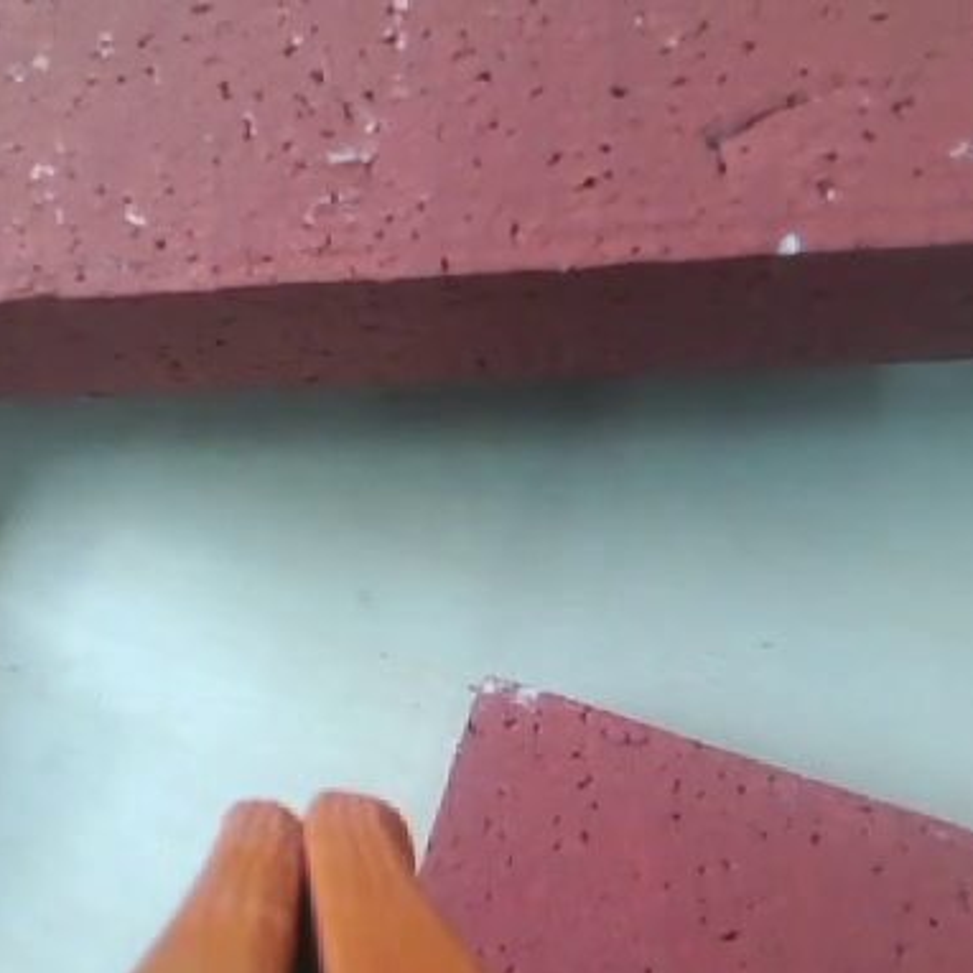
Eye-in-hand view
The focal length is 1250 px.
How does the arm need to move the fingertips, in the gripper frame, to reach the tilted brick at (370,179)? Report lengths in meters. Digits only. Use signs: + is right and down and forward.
(0.010, -0.059, 0.098)
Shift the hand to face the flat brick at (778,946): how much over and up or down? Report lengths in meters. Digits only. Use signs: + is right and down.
(0.076, 0.058)
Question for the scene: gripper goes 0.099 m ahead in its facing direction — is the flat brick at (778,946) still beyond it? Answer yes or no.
No.
